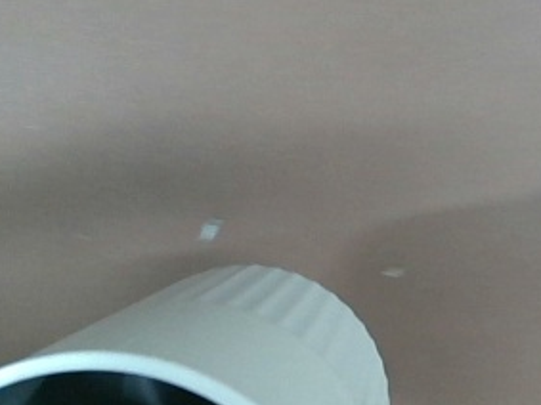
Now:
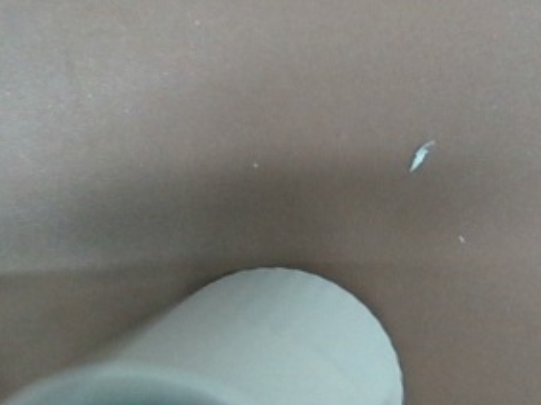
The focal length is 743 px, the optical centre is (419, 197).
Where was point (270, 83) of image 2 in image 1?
[89, 172]
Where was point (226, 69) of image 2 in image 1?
[54, 162]
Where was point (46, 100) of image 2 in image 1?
out of view
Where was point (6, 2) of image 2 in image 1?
out of view
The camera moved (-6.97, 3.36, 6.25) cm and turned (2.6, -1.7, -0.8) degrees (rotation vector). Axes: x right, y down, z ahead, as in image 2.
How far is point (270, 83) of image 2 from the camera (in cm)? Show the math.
Same point in image 1: (89, 172)
Lens distortion: small
Without the rotation = (89, 172) rotated by (-2.6, 1.7, 0.8) degrees = (115, 201)
Disparity in x = 115 - 270 = -155 px
Pixels from centre = 115 - 419 = -304 px
Depth = (focal length · move right - pixels from centre · move ahead) / disparity = (743 · (-6.97) - (-304) · 6.25) / (-155) = (-5178.71 - (-1900)) / (-155) = -3278.71 / (-155) = 21.2 cm
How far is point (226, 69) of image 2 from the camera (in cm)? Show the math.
Same point in image 1: (54, 162)
Lens distortion: small
Without the rotation = (54, 162) rotated by (-2.6, 1.7, 0.8) degrees = (82, 191)
Disparity in x = 82 - 226 = -144 px
Pixels from centre = 82 - 419 = -337 px
Depth = (focal length · move right - pixels from centre · move ahead) / disparity = (743 · (-6.97) - (-337) · 6.25) / (-144) = (-5178.71 - (-2106.25)) / (-144) = -3072.46 / (-144) = 21.3 cm
